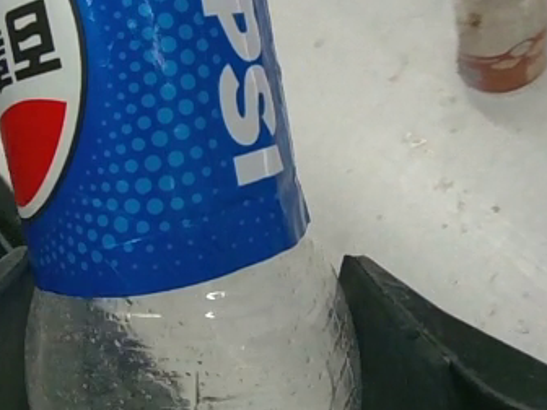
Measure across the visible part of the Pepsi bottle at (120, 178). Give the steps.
Physical span ≈ 4.5 cm
Opposite edges: (15, 196), (292, 149)
Span in the image = √((292 − 15)² + (196 − 149)²) = 281 px
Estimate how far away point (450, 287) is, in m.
0.420
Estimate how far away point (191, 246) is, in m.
0.105
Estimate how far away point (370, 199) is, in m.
0.454
